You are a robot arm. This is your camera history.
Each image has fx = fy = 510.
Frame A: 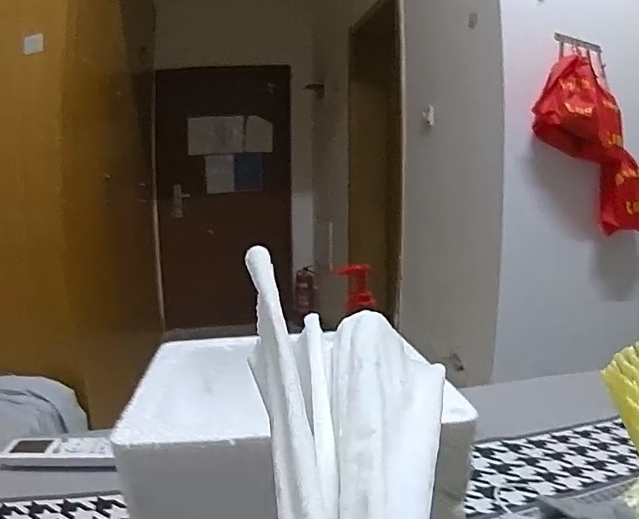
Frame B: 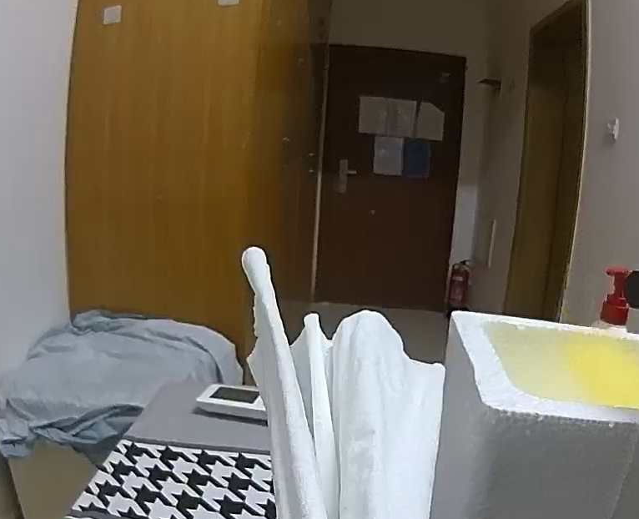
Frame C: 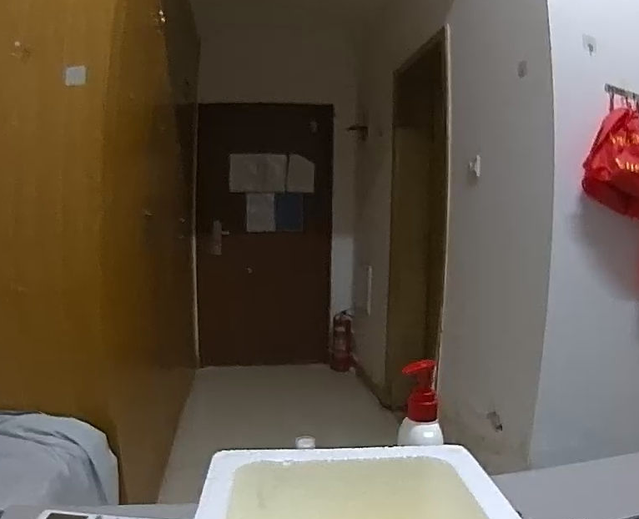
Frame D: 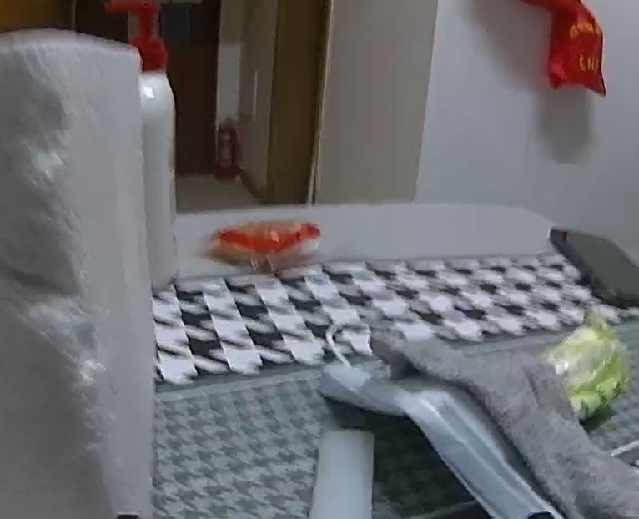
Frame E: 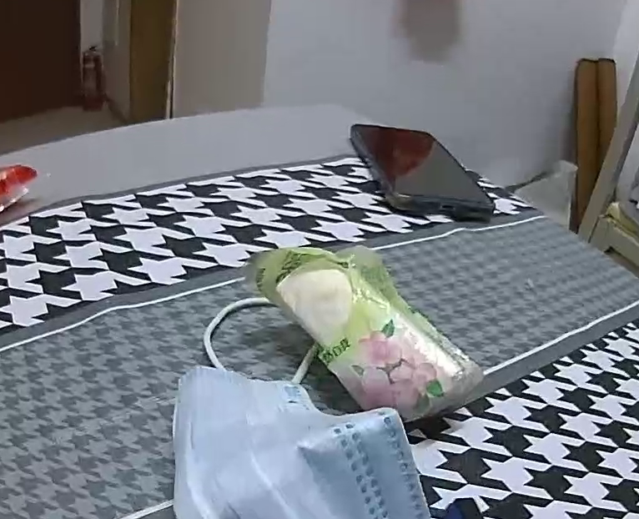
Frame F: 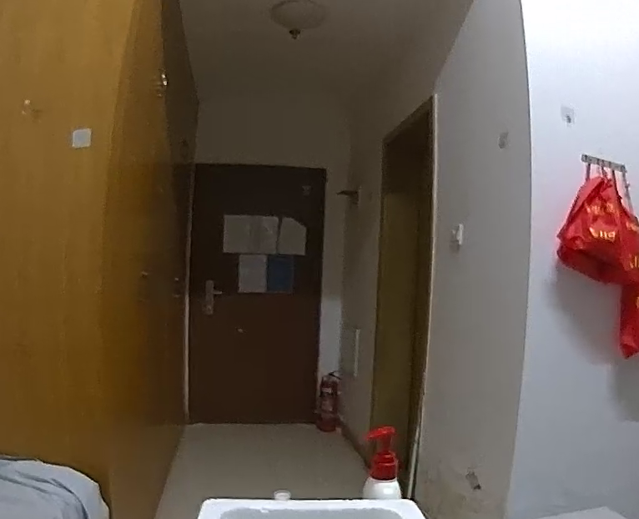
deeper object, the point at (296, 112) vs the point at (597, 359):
point at (296, 112)
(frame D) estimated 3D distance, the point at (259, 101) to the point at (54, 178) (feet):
10.3
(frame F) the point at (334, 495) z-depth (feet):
8.4
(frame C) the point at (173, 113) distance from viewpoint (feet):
8.7
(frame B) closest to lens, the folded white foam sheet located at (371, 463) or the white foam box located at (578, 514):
folded white foam sheet
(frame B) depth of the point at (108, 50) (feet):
4.6
